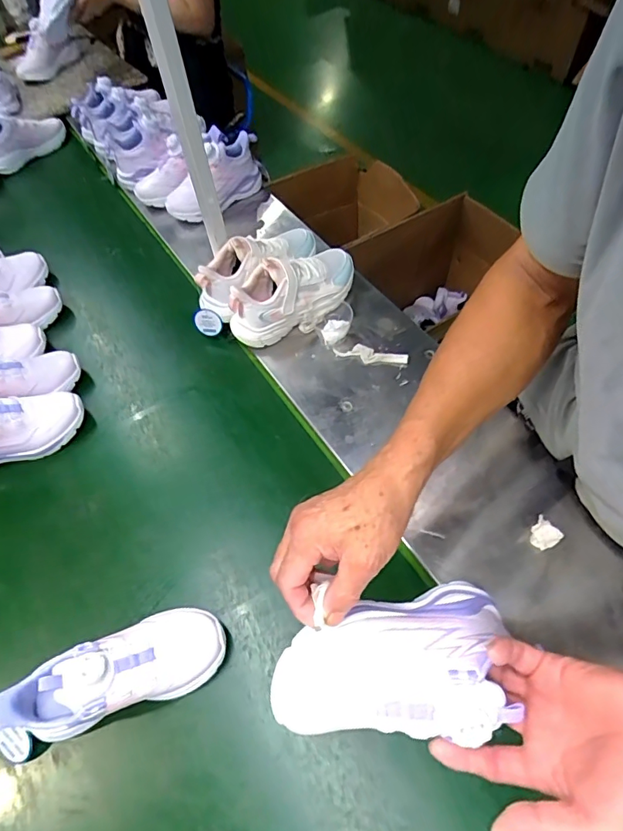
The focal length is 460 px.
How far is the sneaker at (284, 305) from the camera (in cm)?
73.3
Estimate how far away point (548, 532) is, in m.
0.537
